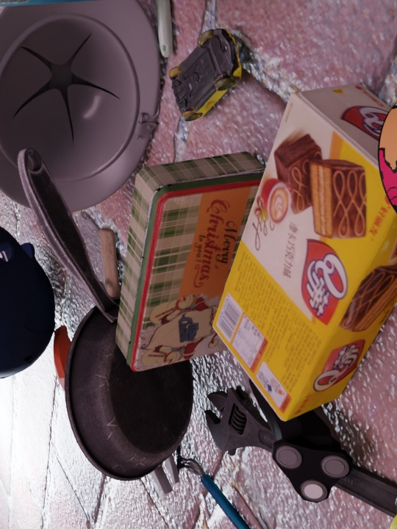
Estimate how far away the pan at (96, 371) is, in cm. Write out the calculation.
Edge pixels: (36, 151), (101, 472)
True size across the view: about 33.2 cm
Apparent size = sqrt((101 - 36)^2 + (472 - 151)^2) = 328 px
Focal length: about 670 px
Depth = focal length * true size / apparent size = 670 * 33.2 / 328 = 67.8 cm
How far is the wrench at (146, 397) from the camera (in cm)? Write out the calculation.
Edge pixels: (119, 281), (119, 480)
True size across the view: about 24.6 cm
Apparent size = 480 - 281 = 199 px
Depth = focal length * true size / apparent size = 670 * 24.6 / 199 = 82.8 cm
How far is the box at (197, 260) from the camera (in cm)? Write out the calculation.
Edge pixels: (200, 157), (171, 364)
True size across the view: about 18.3 cm
Apparent size = sqrt((200 - 171)^2 + (364 - 157)^2) = 209 px
Depth = focal length * true size / apparent size = 670 * 18.3 / 209 = 58.7 cm
